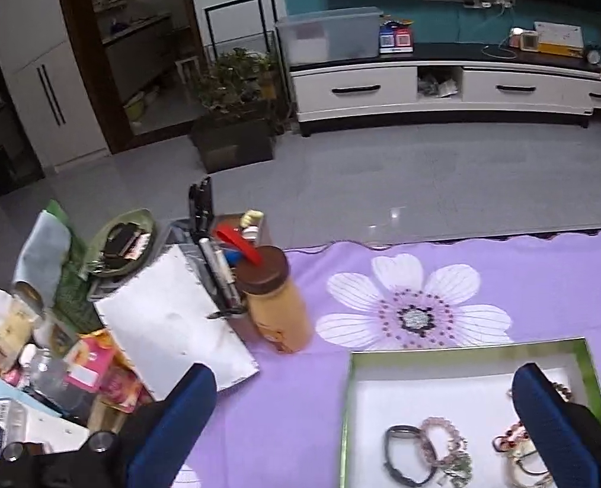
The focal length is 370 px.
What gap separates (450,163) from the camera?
1.504m

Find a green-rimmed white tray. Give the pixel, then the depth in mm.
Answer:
(345, 443), 302 mm

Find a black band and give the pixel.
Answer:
[396, 455]

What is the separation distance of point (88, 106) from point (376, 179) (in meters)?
2.037

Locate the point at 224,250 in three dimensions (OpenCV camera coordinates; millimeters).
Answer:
(-104, 8, 489)

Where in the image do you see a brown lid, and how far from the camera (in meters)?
[263,268], 0.397 meters

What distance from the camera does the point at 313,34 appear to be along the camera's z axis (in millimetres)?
1508

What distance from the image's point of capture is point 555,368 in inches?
13.82

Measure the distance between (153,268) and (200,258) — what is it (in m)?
0.072

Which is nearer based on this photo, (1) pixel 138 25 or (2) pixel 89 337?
(2) pixel 89 337

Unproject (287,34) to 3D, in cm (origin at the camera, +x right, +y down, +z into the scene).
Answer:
(-9.6, -97.8, 151.0)

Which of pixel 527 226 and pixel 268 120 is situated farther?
pixel 268 120

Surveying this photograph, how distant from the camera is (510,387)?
359 millimetres

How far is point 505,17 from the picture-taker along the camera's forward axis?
150.1 centimetres

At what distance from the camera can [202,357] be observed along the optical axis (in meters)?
0.430

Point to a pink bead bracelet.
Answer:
(439, 440)

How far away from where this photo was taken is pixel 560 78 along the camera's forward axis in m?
1.412

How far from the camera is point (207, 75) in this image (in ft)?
5.685

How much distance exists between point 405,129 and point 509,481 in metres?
1.743

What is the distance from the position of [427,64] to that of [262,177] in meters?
0.946

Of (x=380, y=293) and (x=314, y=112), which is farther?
(x=314, y=112)
